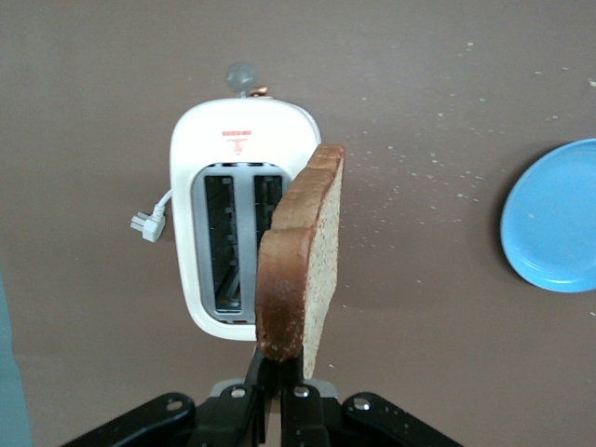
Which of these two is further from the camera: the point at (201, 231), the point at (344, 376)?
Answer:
the point at (344, 376)
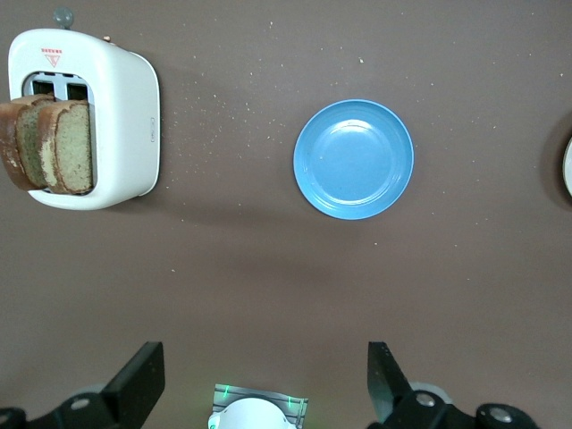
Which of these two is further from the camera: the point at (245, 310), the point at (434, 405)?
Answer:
the point at (245, 310)
